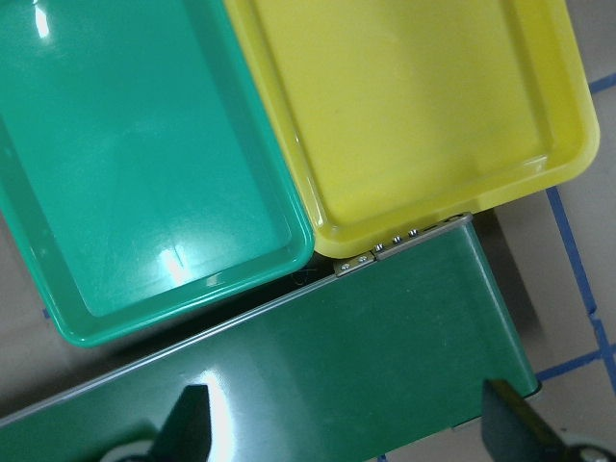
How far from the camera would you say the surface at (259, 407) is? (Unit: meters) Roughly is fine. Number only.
0.37
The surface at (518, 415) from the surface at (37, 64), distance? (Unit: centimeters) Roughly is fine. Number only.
46
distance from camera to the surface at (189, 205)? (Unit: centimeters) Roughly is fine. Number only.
41
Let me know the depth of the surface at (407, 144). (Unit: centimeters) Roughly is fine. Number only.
40
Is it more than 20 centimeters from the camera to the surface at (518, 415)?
no
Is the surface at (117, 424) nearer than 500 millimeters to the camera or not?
yes
